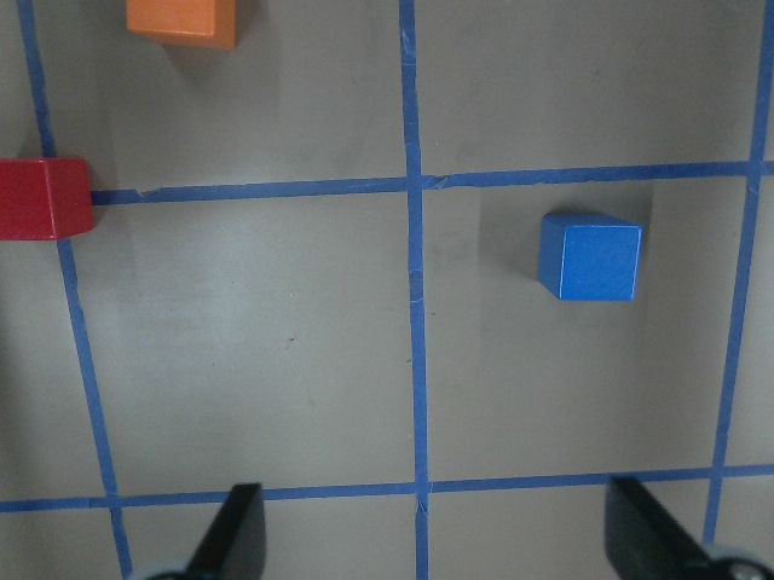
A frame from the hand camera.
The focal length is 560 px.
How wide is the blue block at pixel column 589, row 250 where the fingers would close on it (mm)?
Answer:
About 64 millimetres.
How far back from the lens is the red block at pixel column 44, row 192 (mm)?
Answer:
About 336 millimetres.
